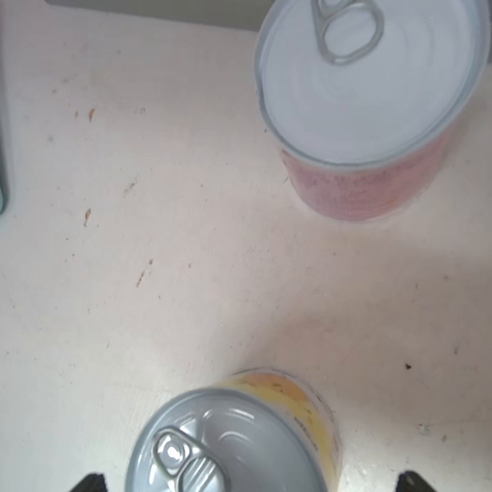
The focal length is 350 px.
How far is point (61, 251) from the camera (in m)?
0.226
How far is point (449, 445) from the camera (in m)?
0.150
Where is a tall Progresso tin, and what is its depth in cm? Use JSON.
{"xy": [237, 455], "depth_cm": 11.9}
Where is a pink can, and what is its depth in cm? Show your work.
Pixel: (372, 57)
Endpoints: (260, 101), (466, 101)
Size in pixels = 466 - 260 = 206 px
Real size ≈ 6.7 cm
Depth = focal length × real size / size in pixels = 350 × 6.7 / 206 = 11.4 cm
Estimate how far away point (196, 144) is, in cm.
20.2
